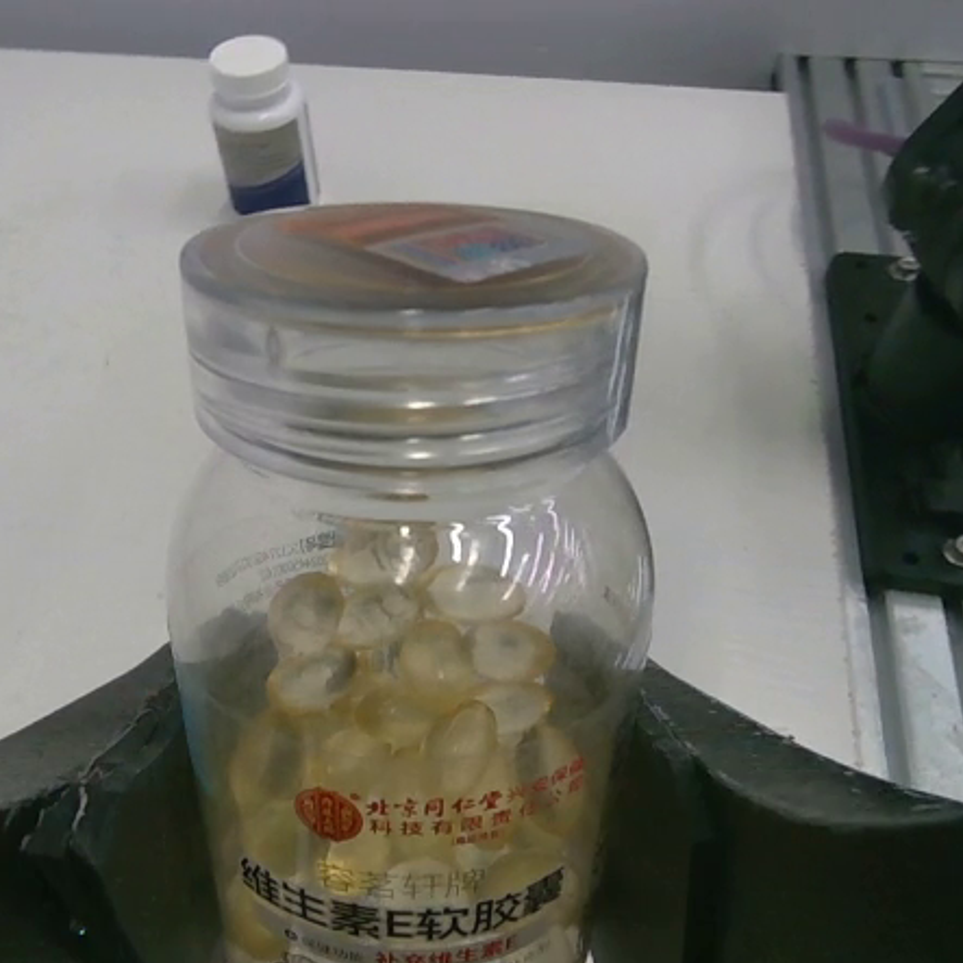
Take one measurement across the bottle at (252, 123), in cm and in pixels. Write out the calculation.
Real size ≈ 4.8 cm
Opposite edges: (216, 130), (308, 114)
Apparent size = √((308 − 216)² + (130 − 114)²) = 93 px
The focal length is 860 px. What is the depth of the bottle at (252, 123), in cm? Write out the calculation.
Distance = focal length × real size ÷ apparent size = 860 × 4.8 ÷ 93 = 44.4 cm
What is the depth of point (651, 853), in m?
0.088
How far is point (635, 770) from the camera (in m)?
0.093
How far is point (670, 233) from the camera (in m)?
0.463
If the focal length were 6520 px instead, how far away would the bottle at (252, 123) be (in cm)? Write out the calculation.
Distance = focal length × real size ÷ apparent size = 6520 × 4.8 ÷ 93 = 336.5 cm
